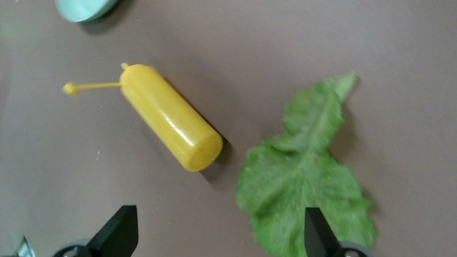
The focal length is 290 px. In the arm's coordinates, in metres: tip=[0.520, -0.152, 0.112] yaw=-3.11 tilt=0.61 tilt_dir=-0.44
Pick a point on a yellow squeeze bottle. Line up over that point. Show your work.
Yellow squeeze bottle: pixel (191, 139)
Going straight down, the gripper lands at: (292, 190)
Gap right in the picture ≈ -0.090 m
Gap up in the picture ≈ 0.046 m
Picture right, in the arm's axes = (cos(yaw), sin(yaw)) = (cos(-3.11), sin(-3.11)) = (-1.000, -0.032)
Picture up, in the arm's axes = (-sin(yaw), cos(yaw)) = (0.032, -1.000)
Move = gap right × picture right + gap up × picture up = -0.090 × (-1.000, -0.032) + 0.046 × (0.032, -1.000) = (0.091, -0.043) m
Target = tip + move = (0.520, -0.152) + (0.091, -0.043) = (0.611, -0.195) m
Distance to move = √(0.091² + (-0.043)²) = 0.101 m
Lined up before the move (within 0.02 m)? 0.101 ≥ 0.02, so no
